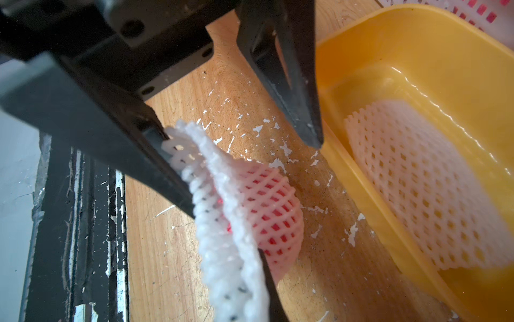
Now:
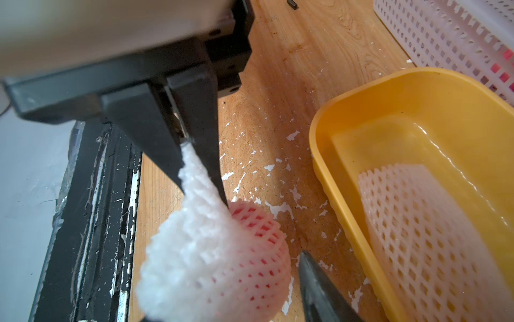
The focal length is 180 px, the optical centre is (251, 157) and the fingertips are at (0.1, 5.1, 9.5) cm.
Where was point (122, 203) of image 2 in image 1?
[108, 186]
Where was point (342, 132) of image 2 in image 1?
[326, 85]
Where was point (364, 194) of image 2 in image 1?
[352, 135]
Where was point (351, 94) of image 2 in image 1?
[331, 38]
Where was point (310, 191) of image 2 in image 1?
[300, 145]
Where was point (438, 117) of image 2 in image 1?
[414, 56]
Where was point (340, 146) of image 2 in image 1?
[326, 98]
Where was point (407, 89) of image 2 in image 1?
[384, 30]
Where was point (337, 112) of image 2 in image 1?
[320, 60]
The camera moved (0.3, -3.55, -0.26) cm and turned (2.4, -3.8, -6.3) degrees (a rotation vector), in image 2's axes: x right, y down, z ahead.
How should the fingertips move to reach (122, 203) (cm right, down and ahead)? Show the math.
Match in image 1: (108, 186)
Lens distortion: small
With the camera's turn undone = (108, 186) rotated by (-2.4, 3.8, 6.3) degrees = (123, 178)
Disparity in y = 178 - 203 = -25 px
Pixels from centre = 178 - 157 = 21 px
Depth = (focal length × move down - pixels from centre × move ahead) / disparity = (180 × (-3.55) - 21 × (-0.26)) / (-25) = (-639 - (-5.46)) / (-25) = -633.54 / (-25) = 25.3 cm
Right of the camera ≈ -18.1 cm
Down from the camera ≈ 6.2 cm
From the fingertips = (right, down, depth) - fingertips = (-18.1, 6.2, 25.3) - (0.1, 5.1, 9.5) = (-18.2, 1.1, 15.8) cm
Between the fingers? no
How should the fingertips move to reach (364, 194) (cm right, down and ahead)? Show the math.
Match in image 1: (352, 135)
Lens distortion: small, but non-square pixels can throw off triangulation
Depth ≈ 18.0 cm
Right of the camera ≈ 11.3 cm
Down from the camera ≈ 3.5 cm
From the fingertips = (right, down, depth) - fingertips = (11.3, 3.5, 18.0) - (0.1, 5.1, 9.5) = (11.2, -1.6, 8.5) cm
Between the fingers? no
